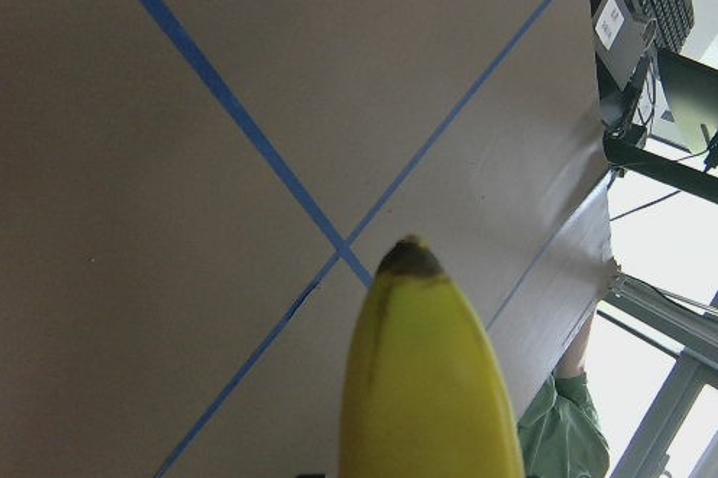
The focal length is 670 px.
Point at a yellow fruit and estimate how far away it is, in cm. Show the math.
Location: (426, 428)
Opposite edges: (348, 365), (497, 365)
Span in pixels = 497 - 348 = 149 px
Real span: about 3.2 cm
Distance from the camera = focal length * real span / span in pixels = 670 * 3.2 / 149 = 14.4 cm
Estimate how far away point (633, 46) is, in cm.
101.3
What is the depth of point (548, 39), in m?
0.712
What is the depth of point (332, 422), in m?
0.694
